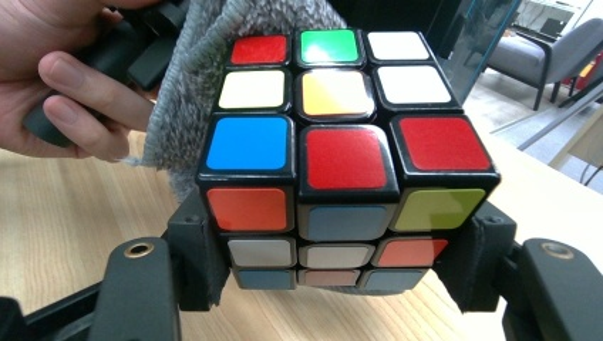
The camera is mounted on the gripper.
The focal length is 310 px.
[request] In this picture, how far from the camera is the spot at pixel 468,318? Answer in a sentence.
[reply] Measured from the camera, the spot at pixel 468,318 is 222 millimetres away.
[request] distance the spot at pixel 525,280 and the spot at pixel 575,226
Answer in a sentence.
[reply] distance from the spot at pixel 525,280 to the spot at pixel 575,226 is roughly 380 millimetres
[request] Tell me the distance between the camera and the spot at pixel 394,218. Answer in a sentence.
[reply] Looking through the camera, the spot at pixel 394,218 is about 70 millimetres away.
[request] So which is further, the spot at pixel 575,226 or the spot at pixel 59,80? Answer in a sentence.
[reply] Of the spot at pixel 575,226 and the spot at pixel 59,80, the one farther from the camera is the spot at pixel 575,226.
